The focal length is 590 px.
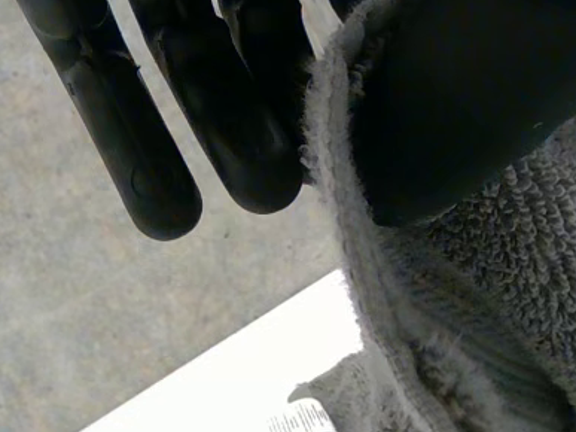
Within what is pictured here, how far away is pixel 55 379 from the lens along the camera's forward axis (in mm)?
630

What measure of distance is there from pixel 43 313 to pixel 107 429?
13.7cm

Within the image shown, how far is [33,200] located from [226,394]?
282 millimetres

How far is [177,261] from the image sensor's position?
2.109ft

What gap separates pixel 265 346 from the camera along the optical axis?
579 millimetres

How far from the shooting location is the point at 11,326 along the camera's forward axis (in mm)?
618

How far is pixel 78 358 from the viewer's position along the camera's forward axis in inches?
24.88

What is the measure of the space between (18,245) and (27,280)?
0.038 meters

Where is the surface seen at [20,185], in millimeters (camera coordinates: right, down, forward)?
(-269, -31, 609)

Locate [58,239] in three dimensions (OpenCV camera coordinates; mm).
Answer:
(-235, 24, 620)

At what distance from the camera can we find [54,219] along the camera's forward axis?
618 millimetres

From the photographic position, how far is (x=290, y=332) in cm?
57.7

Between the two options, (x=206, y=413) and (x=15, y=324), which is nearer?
(x=206, y=413)

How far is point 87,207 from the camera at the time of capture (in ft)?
2.043

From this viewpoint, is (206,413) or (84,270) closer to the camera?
(206,413)

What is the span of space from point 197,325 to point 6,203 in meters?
0.231

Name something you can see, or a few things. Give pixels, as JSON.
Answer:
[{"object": "white label", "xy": [298, 425]}]
